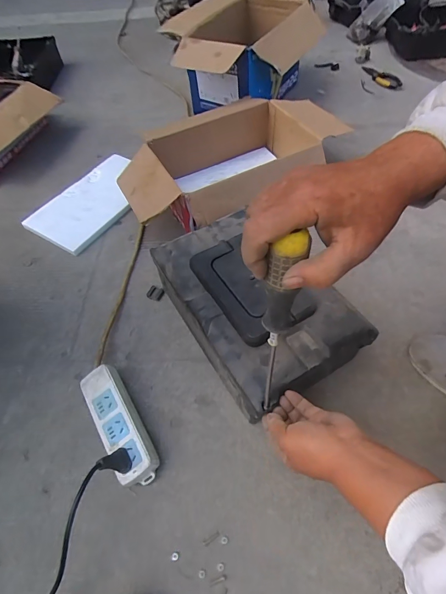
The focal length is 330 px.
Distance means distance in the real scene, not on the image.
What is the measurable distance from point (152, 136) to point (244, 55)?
1.027 ft

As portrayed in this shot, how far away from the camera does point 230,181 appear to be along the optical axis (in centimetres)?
62.3

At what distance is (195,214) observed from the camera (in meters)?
0.613

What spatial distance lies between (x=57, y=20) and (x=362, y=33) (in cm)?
141.6

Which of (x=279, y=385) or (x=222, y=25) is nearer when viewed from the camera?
(x=279, y=385)

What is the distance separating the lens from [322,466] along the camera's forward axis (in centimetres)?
31.6

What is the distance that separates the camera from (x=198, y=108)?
3.240 ft

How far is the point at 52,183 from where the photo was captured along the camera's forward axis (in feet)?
2.931

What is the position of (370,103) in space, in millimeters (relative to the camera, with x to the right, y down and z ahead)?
(454, -596, 1022)

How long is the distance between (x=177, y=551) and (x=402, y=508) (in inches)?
11.88

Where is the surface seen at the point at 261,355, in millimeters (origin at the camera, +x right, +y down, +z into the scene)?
(51, 78, 443)

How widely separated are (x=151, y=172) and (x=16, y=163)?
53.3 centimetres

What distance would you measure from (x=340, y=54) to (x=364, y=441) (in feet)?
4.482

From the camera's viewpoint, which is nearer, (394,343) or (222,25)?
(394,343)

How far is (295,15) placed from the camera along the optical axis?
895mm

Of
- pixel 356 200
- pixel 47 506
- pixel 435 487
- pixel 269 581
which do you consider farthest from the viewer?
pixel 47 506

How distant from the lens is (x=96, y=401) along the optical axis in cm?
49.5

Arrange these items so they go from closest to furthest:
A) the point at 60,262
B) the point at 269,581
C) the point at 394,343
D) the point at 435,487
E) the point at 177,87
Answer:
1. the point at 435,487
2. the point at 269,581
3. the point at 394,343
4. the point at 60,262
5. the point at 177,87

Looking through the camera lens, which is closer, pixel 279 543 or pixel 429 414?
pixel 279 543

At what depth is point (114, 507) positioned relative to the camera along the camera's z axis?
0.445 m

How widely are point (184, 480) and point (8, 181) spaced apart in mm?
893

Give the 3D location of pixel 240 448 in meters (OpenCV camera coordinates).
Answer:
(0.025, 0.218, 0.476)

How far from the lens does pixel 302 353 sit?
17.54 inches
